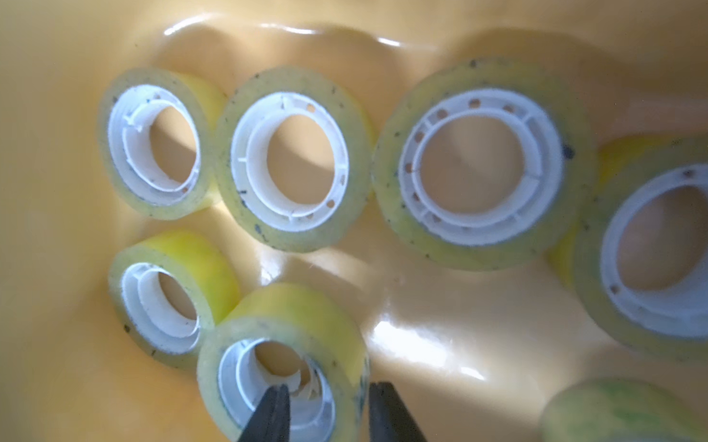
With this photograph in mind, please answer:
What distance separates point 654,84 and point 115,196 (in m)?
0.157

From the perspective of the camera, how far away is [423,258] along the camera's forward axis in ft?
0.342

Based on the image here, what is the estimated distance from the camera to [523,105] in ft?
0.246

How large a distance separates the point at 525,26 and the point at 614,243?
0.051 metres

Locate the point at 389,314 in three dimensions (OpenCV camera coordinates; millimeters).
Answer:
(11, 30, 111)

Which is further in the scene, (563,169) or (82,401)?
(82,401)

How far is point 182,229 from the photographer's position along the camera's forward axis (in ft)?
0.380

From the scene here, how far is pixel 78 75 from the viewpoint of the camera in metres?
0.088

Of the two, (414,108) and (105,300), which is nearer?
(414,108)

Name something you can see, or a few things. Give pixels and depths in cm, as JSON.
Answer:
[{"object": "yellowish roll", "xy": [286, 321], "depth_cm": 8.6}]

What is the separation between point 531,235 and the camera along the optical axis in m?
0.080

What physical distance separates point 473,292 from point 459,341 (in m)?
0.017

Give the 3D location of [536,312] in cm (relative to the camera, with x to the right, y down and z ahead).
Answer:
(5.4, 2.6, 10.1)

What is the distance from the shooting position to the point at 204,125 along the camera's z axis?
0.288ft

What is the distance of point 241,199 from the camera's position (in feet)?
0.295

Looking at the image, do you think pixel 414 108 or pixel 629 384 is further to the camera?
pixel 629 384

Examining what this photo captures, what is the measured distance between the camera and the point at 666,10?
0.072m

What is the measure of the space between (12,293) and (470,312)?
0.139 meters
